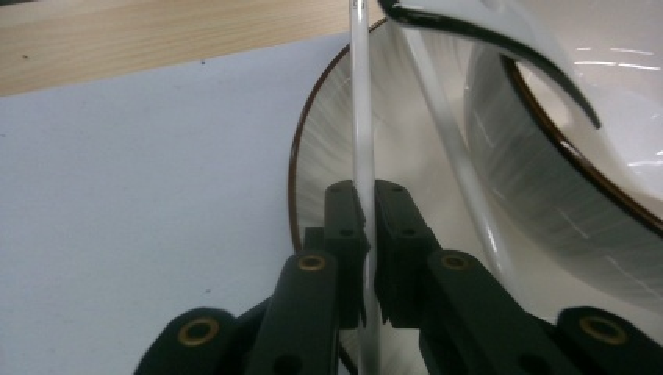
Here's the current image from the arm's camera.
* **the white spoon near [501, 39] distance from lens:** 0.064 meters.
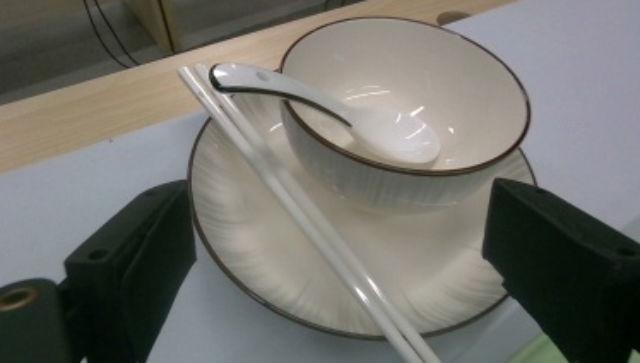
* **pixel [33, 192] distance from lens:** 0.207 meters.
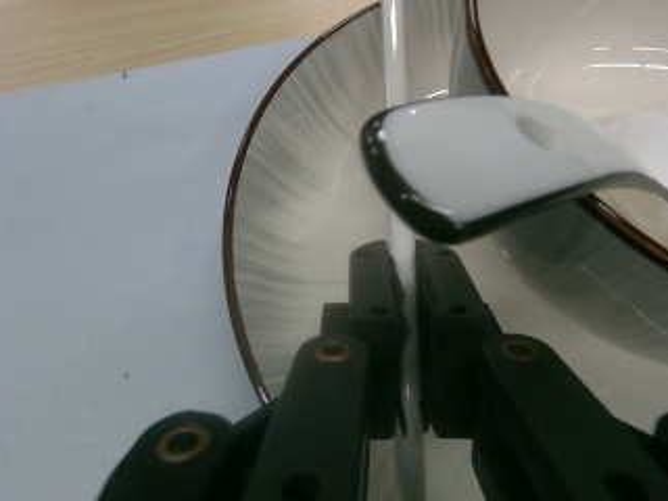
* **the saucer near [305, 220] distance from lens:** 0.130 meters.
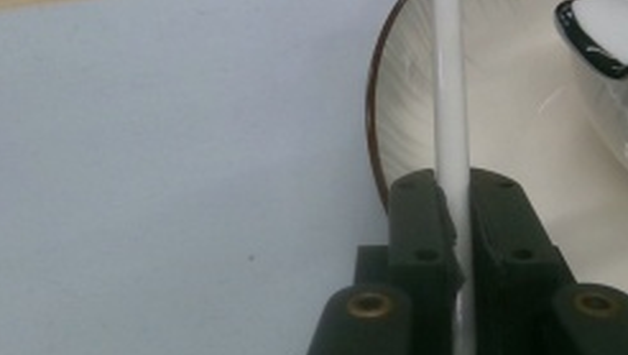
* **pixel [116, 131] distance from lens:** 0.185 meters.
